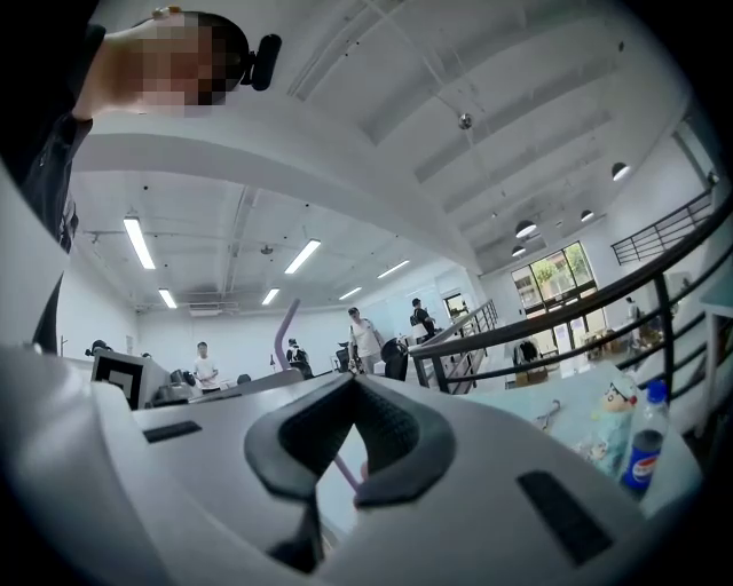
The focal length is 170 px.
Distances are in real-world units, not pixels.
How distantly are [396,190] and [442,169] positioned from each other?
181.8cm

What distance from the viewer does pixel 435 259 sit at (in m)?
5.396

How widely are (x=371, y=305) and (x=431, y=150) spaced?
5122mm

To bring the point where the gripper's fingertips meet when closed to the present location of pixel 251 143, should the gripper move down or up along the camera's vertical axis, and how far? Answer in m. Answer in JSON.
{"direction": "up", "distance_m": 0.828}

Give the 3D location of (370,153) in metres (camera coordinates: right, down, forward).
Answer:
(0.148, -1.640, 1.738)

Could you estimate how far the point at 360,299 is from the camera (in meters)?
6.751

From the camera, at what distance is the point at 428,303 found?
5.362m

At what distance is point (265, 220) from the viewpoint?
2896 millimetres

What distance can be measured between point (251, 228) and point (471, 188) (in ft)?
16.506

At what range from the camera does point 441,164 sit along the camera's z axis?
2595 mm

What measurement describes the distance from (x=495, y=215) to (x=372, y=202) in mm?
4067

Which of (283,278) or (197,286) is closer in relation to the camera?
(197,286)

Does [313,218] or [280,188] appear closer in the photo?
[280,188]

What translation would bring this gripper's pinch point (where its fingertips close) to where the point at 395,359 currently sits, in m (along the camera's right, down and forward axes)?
(0.321, 0.521, 1.268)

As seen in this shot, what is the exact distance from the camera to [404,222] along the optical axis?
167.0 centimetres

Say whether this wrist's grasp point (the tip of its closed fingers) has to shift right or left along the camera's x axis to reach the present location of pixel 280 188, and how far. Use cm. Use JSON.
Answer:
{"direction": "left", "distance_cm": 46.8}

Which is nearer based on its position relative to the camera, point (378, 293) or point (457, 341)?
point (457, 341)

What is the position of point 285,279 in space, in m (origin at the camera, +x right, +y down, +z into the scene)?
(-2.435, -0.396, 5.567)

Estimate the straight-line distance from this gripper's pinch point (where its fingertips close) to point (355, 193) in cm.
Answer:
130.0

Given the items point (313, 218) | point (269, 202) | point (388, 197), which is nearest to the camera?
point (388, 197)

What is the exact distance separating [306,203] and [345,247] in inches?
80.72

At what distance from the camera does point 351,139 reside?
5.058ft

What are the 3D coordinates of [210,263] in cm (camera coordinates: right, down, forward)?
(-339.9, -64.0, 324.3)

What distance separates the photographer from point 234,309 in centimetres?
469.0

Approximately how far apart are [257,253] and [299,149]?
3.498 metres

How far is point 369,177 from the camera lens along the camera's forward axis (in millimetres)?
1416

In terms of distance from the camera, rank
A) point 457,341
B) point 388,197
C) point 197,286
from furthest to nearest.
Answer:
point 197,286
point 388,197
point 457,341
